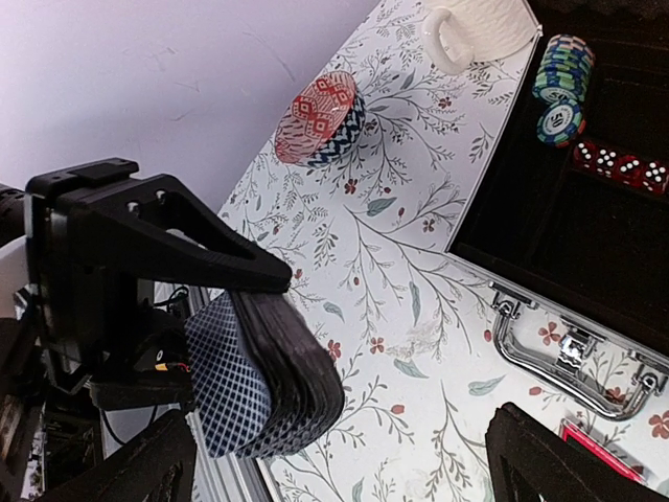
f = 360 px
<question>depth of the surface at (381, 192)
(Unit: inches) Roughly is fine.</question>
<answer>13</answer>
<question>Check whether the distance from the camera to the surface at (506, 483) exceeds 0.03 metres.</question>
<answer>yes</answer>
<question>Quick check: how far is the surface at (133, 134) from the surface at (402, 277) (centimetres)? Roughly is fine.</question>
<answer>48</answer>
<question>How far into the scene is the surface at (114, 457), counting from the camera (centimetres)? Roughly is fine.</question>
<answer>6</answer>
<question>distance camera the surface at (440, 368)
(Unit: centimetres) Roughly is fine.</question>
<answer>23</answer>
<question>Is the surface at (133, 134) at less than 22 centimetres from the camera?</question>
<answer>no</answer>
